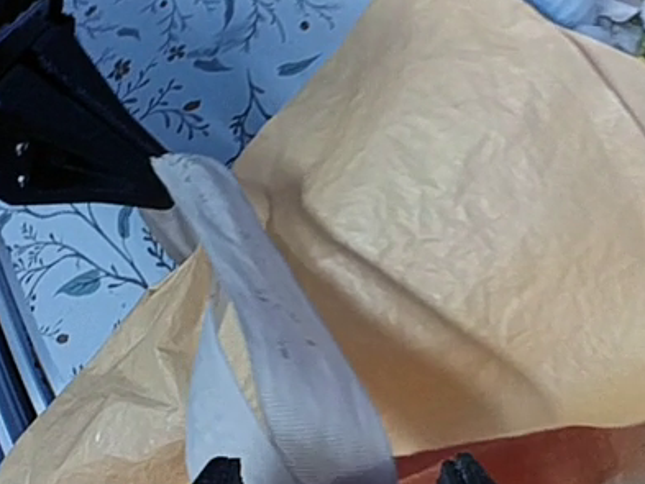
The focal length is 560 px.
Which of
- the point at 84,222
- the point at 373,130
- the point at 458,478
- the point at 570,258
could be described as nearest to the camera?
the point at 458,478

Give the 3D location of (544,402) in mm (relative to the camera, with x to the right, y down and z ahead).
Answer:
(65, 48, 151)

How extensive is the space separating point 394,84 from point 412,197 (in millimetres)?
42

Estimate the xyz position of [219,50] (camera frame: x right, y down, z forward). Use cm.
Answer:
(-6.7, -12.2, 33.8)

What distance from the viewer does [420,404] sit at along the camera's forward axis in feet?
0.527

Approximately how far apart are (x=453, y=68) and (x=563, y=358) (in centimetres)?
9.6

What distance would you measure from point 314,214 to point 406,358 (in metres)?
0.055

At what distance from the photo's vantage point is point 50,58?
0.599 feet

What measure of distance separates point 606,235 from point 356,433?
95mm

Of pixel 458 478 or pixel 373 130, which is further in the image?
pixel 373 130

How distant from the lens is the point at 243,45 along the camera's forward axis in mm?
334

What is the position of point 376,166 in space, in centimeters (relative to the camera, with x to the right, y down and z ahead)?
(1.7, -2.3, 17.1)

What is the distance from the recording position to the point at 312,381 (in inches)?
4.24

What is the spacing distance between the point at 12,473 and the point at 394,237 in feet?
0.666

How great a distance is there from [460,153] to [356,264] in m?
0.045

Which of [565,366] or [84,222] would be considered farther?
[84,222]

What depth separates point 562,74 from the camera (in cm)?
15.0

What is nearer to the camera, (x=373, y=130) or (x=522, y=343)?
(x=522, y=343)

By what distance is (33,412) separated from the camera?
0.898 ft

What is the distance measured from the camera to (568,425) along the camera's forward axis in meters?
0.141

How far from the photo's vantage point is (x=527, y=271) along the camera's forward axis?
0.507ft

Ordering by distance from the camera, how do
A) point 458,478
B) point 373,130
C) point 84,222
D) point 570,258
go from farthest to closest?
point 84,222 > point 373,130 > point 570,258 > point 458,478

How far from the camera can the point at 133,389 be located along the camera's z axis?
19.6 centimetres
